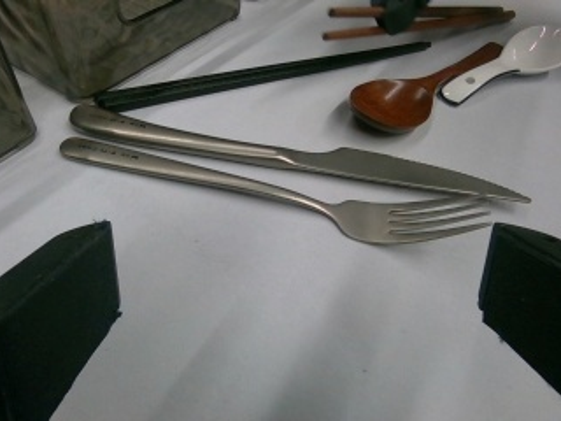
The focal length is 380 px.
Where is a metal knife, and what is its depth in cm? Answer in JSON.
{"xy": [346, 162], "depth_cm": 19.2}
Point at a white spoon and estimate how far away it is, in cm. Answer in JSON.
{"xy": [539, 49], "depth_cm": 27.4}
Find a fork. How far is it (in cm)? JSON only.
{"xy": [374, 223], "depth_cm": 17.4}
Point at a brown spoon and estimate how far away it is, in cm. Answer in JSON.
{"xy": [390, 102], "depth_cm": 21.6}
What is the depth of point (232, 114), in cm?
21.2
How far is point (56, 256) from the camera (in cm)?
7.1
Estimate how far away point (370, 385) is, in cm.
13.3
